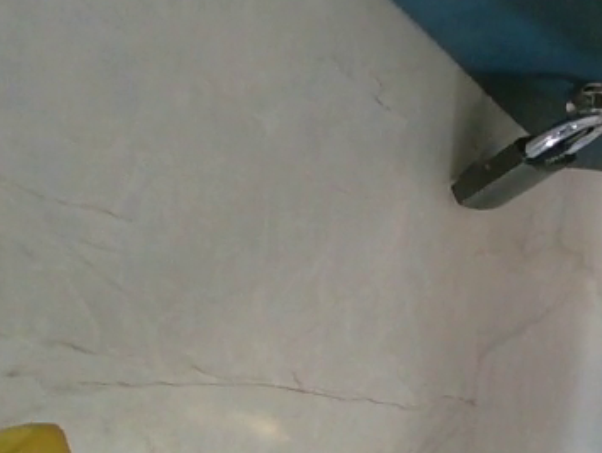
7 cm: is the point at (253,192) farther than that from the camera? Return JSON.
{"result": true}
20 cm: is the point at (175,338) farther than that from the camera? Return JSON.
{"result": false}
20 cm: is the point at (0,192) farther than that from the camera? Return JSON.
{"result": false}
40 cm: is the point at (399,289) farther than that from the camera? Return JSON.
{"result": false}
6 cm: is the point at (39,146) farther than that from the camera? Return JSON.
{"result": true}
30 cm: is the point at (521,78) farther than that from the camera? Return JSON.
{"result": false}
